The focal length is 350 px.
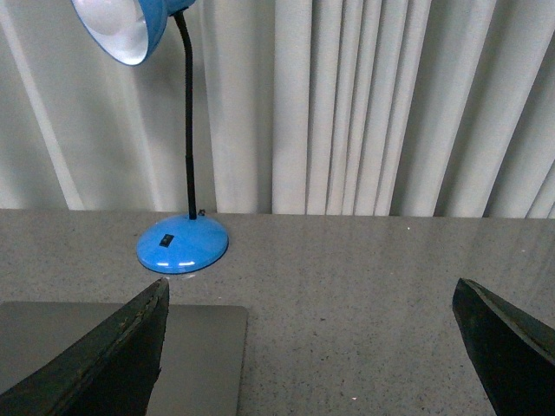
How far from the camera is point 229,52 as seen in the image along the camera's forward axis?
481mm

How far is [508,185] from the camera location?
613mm

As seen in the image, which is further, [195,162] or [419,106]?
[195,162]

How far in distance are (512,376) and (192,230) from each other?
1.629ft

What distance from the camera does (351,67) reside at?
48.3 centimetres

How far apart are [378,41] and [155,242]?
43.0 centimetres

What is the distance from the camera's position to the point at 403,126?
0.537m

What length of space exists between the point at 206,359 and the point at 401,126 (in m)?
0.431

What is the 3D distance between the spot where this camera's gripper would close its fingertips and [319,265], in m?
0.417

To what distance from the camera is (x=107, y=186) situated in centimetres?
64.8

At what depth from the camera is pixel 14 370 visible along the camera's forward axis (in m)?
0.352

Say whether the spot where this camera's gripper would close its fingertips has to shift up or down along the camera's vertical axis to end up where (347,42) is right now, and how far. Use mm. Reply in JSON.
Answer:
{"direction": "up", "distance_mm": 254}

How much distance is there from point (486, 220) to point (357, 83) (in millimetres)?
358

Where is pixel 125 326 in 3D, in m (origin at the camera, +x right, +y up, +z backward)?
(-0.033, -0.025, -0.075)

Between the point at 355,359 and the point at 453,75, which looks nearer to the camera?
the point at 355,359

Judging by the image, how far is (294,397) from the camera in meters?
0.337

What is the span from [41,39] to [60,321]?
15.34 inches

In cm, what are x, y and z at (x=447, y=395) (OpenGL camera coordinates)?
(16.8, -18.3, -34.0)

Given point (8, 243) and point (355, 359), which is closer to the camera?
point (355, 359)

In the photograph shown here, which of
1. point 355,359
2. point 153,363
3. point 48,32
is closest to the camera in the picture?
point 153,363

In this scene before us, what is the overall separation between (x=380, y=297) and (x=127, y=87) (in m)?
0.481

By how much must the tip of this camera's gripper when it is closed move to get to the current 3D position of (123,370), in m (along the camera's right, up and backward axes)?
(-0.041, -0.011, 0.027)

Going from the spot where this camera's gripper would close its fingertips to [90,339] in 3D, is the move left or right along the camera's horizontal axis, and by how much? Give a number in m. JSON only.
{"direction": "left", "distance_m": 0.047}

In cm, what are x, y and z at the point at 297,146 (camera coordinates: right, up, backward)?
(3.0, 10.5, -55.5)

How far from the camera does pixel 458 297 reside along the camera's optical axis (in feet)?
0.328

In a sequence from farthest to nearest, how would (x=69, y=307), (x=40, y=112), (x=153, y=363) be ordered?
(x=40, y=112) → (x=69, y=307) → (x=153, y=363)

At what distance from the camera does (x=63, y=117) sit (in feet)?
1.786
